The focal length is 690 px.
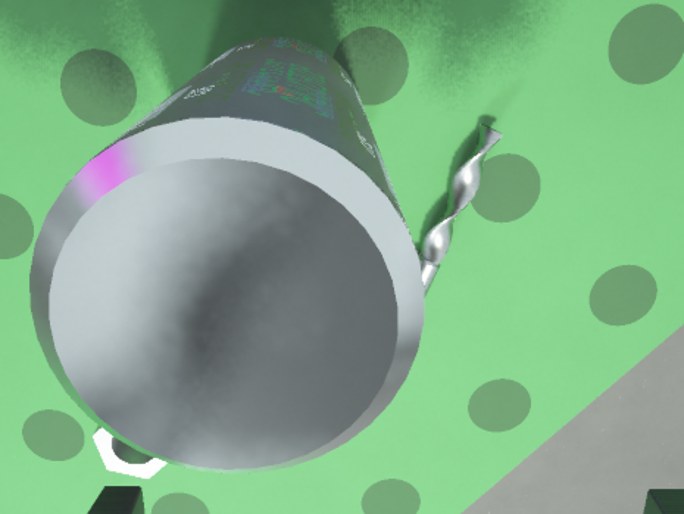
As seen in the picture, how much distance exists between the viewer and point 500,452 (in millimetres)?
262

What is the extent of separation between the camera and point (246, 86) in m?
0.106

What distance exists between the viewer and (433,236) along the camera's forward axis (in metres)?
0.222

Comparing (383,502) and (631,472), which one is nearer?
(383,502)

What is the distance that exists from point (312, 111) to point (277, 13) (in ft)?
0.370

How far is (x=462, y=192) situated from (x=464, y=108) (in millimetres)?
26

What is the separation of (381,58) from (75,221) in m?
0.143

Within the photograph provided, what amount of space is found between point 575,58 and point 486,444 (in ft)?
0.461

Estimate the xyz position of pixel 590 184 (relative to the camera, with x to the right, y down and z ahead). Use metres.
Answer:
(0.080, -0.023, 0.224)

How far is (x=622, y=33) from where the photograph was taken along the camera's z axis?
0.678 feet

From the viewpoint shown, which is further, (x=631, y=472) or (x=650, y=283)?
(x=631, y=472)

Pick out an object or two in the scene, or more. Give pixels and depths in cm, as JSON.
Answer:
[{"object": "can", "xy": [234, 270], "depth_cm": 8.6}]

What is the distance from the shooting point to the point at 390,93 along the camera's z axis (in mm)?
211

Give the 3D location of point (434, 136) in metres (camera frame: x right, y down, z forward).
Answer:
(0.029, -0.038, 0.216)

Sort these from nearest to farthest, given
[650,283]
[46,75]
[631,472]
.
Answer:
1. [46,75]
2. [650,283]
3. [631,472]

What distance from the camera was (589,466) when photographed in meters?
1.054

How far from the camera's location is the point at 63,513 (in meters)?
0.266

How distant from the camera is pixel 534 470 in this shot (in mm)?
1054
